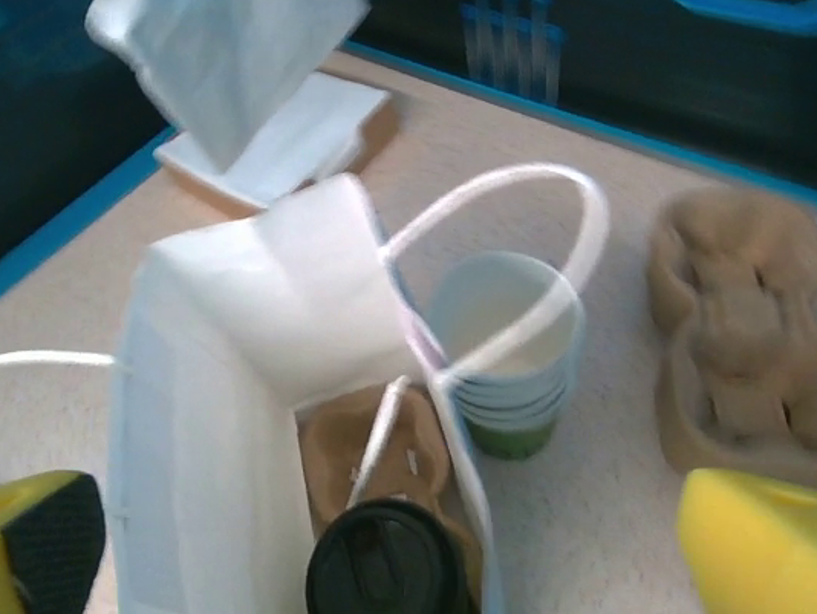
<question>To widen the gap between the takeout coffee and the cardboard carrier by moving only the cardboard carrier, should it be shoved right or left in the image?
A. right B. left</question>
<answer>A</answer>
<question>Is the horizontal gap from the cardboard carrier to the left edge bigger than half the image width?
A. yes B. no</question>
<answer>A</answer>
